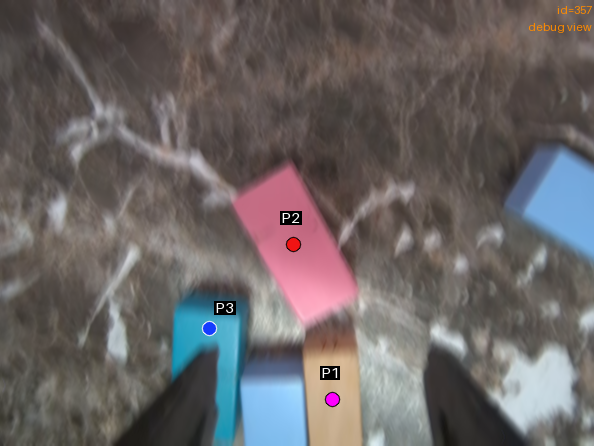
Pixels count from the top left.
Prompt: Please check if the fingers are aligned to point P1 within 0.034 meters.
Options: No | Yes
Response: No

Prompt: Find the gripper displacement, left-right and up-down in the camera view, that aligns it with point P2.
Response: 0.012 meters left, then 0.012 meters up

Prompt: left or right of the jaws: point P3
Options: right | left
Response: left

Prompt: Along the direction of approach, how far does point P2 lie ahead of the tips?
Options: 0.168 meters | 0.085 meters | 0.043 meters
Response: 0.043 meters

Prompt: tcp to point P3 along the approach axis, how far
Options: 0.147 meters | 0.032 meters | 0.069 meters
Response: 0.032 meters

